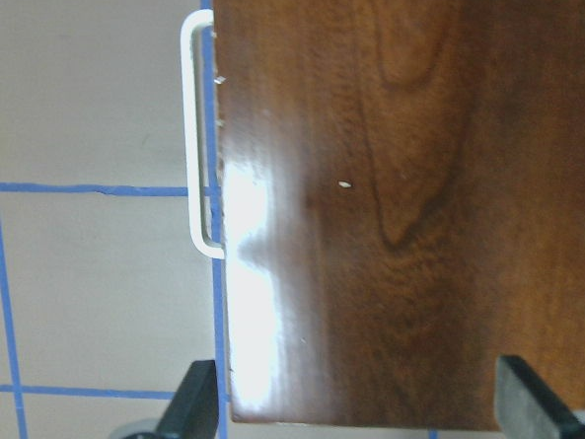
**Question:** What is the separation between the fingertips and the white handle at pixel (x=200, y=19)? Tell me briefly.
**Answer:** About 242 mm straight-line.

